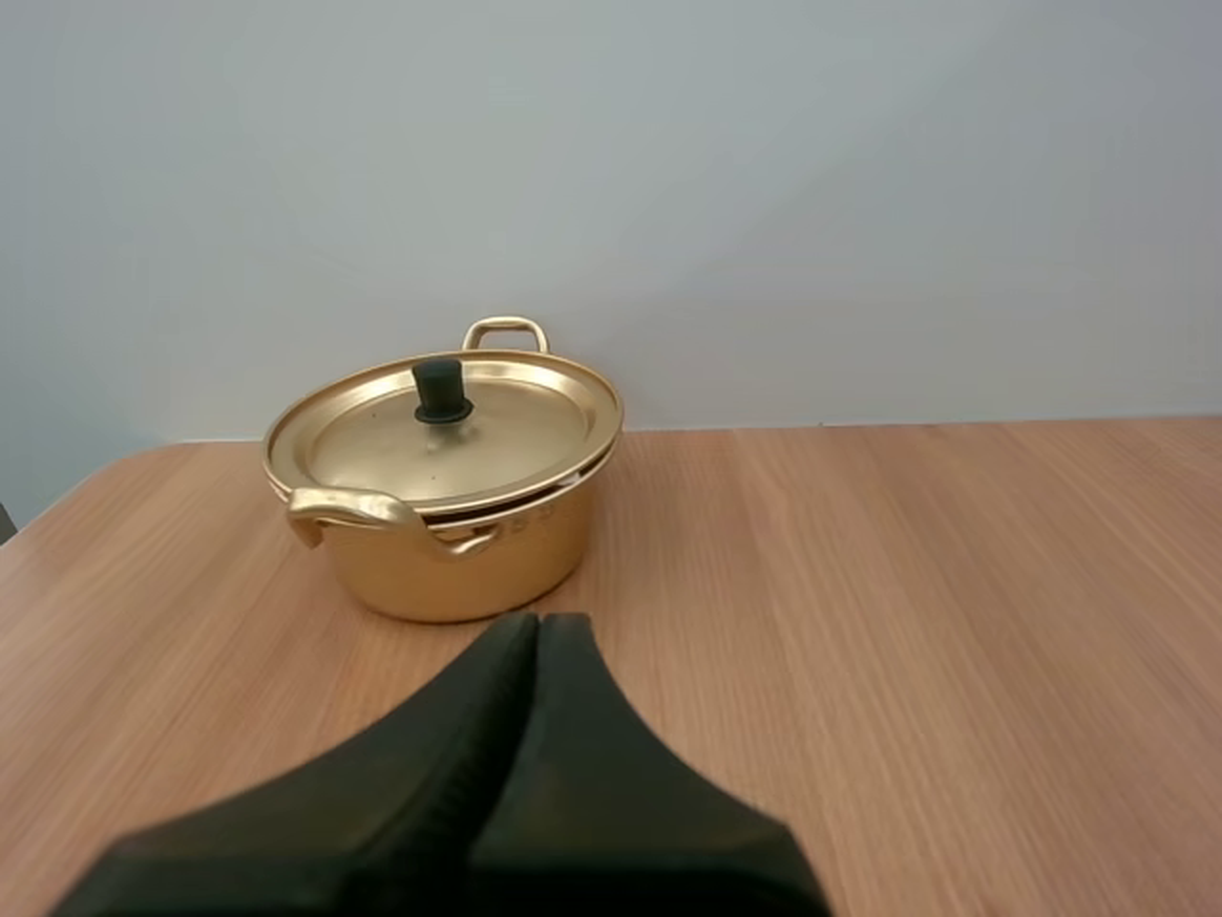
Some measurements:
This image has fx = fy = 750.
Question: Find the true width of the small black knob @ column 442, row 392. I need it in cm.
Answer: 2.2

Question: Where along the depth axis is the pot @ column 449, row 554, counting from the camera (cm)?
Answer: 29.9

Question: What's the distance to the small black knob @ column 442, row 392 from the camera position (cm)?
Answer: 34.6

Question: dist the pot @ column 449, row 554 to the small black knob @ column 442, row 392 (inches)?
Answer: 3.3

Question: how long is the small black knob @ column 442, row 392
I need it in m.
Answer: 0.031

